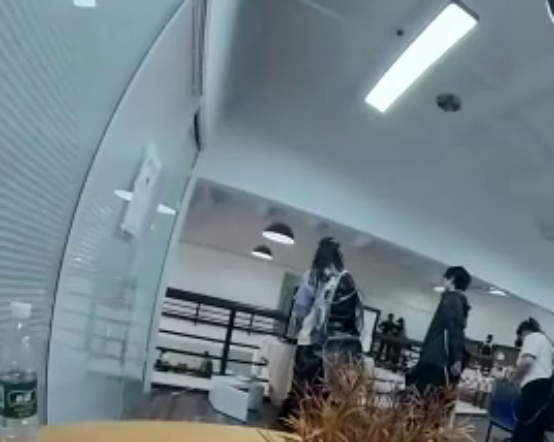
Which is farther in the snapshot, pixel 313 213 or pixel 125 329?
pixel 313 213

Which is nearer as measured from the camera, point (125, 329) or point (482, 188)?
point (125, 329)

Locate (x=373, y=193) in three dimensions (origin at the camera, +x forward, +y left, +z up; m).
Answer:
(3.822, -1.122, 0.375)

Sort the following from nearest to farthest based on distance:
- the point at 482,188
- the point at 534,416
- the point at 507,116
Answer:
1. the point at 534,416
2. the point at 507,116
3. the point at 482,188

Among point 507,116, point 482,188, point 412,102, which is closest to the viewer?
point 507,116

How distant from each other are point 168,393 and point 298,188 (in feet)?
8.24

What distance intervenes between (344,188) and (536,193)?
2821 millimetres

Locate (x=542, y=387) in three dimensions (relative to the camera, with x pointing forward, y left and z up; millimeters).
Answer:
(1429, -1833, -1091)

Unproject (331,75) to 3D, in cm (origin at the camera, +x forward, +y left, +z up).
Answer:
(351.3, -49.1, 158.8)

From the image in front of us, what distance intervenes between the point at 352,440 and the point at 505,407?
267.9cm

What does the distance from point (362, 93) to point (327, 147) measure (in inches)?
28.18

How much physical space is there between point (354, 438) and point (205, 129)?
9.783 ft

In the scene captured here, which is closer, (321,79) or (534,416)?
(534,416)

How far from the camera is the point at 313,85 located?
3.76 metres

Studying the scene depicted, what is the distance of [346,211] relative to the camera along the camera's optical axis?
370.2 cm

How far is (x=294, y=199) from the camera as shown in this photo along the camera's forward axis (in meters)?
3.62

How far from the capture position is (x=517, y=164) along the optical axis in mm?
3413

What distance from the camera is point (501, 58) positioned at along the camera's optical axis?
2.49 metres

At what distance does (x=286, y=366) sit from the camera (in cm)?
236.2

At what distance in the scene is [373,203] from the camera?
3.80 m

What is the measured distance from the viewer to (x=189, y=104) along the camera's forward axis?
90.10 inches

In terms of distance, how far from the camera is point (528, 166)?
3.33 m

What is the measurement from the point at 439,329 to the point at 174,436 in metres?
2.15
